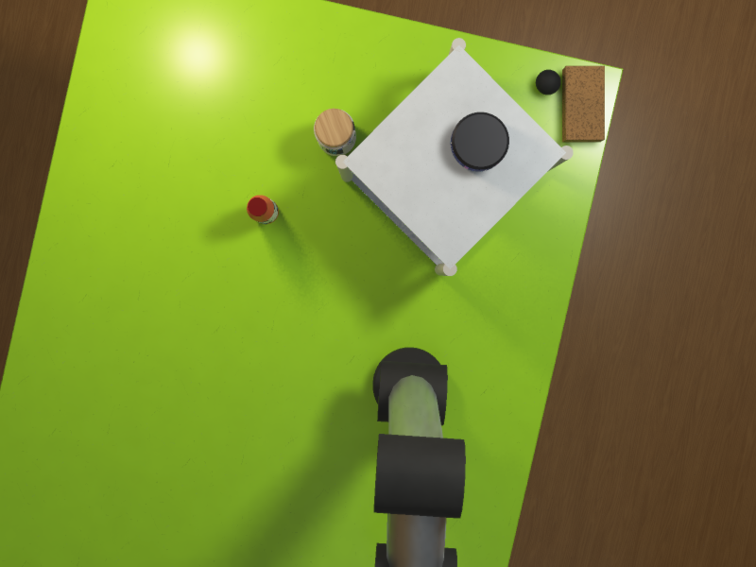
Question: Work out how much farther the box near (583,104) lies from the camera than the can near (479,141) does. (Unit: feet) Digits only.
Answer: 0.8

Question: How far off is the spot at pixel (514,90) from whoever took this picture? (Unit: feet) Digits only.
Answer: 5.9

Question: Taking depth into account, what's the distance between the can near (479,141) and the box near (583,104)? (Unit: feet) Digits only.
Answer: 1.0

Question: Work out how far the jar near (335,131) is from the camera's viewpoint. (Unit: feet) Digits only.
Answer: 5.5

Question: I want to know how far the bottle near (262,209) is from the camera. (Unit: feet) Digits only.
Answer: 5.4

Question: As seen in the photo, which lies farther from the camera: the spot at pixel (595,71) or the spot at pixel (606,58)?
Answer: spot at pixel (606,58)

Question: From where this photo was taken, how far away is the spot at pixel (326,149)? (Unit: feet) Digits only.
Answer: 5.6

Question: The spot at pixel (343,121) — depth? (Unit: feet) Digits only.
Answer: 5.5

